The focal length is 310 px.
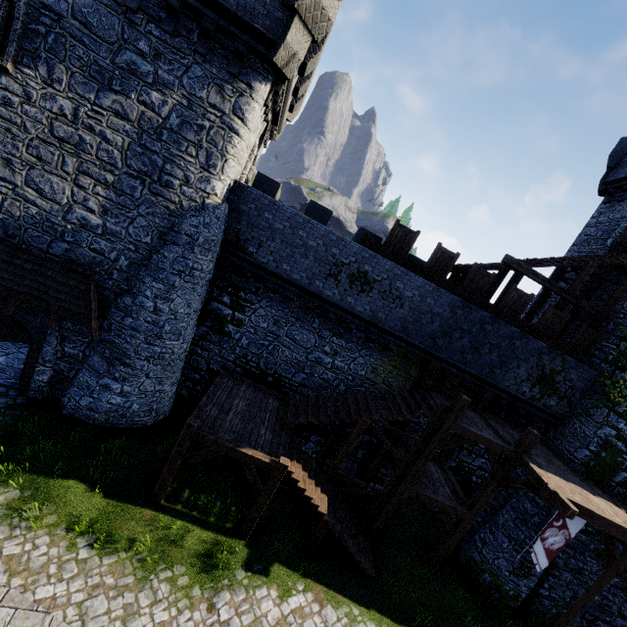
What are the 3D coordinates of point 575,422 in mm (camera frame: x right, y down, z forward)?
(11723, 4886, 14023)

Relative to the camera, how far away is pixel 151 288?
35.8ft

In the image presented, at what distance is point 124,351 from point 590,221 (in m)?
26.1

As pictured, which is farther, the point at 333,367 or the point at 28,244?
the point at 333,367

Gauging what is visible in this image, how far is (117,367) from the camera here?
37.2 ft

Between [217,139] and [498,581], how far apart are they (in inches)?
768

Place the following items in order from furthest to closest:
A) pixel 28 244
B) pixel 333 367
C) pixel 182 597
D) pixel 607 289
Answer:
pixel 607 289 → pixel 333 367 → pixel 28 244 → pixel 182 597

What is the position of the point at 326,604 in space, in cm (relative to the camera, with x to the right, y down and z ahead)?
(40, 877, 944)

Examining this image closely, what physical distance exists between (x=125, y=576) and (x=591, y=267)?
20571mm

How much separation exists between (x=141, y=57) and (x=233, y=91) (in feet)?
8.82

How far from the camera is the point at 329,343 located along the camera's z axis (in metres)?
14.2

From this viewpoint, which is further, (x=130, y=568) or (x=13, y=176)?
(x=13, y=176)

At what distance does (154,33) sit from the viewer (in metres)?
9.10

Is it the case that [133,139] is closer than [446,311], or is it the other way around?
[133,139]

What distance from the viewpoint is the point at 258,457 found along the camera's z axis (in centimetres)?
934

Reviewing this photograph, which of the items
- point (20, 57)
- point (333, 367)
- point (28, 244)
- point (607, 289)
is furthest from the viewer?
point (607, 289)

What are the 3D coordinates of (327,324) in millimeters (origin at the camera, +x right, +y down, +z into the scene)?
(625, 496, 13797)

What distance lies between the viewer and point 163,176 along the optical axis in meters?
10.3

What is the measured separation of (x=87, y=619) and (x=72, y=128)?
1286cm

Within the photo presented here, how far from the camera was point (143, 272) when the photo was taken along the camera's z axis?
11.0 meters

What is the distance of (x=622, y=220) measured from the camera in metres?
17.1

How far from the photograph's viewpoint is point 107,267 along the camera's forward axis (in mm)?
10898

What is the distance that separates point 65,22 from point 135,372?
10609 mm
